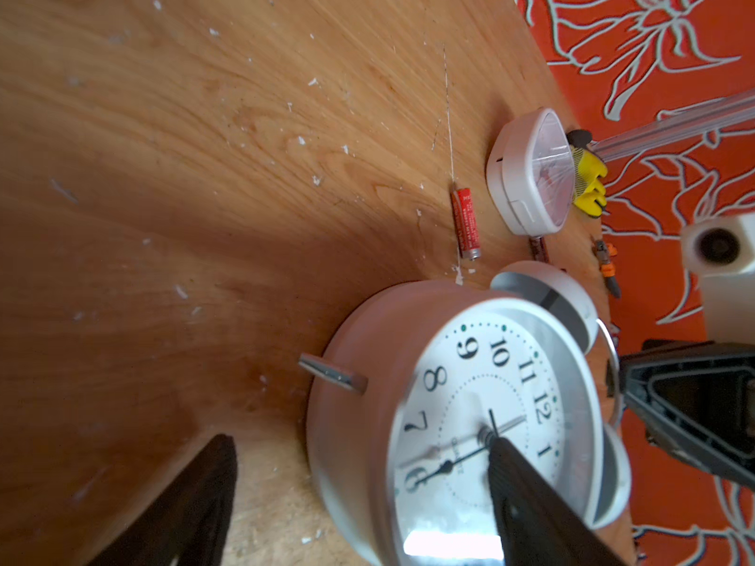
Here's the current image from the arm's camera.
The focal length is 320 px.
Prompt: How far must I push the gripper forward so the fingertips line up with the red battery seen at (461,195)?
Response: 0.165 meters.

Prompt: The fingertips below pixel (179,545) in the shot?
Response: No.

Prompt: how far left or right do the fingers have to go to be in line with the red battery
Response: Right by 0.065 meters.

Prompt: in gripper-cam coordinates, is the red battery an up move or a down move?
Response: Up.

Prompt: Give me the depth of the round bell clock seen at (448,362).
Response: 0.117 meters.

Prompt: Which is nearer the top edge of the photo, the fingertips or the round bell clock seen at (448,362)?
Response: The round bell clock seen at (448,362).

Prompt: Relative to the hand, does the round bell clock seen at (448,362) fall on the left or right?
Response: Right.

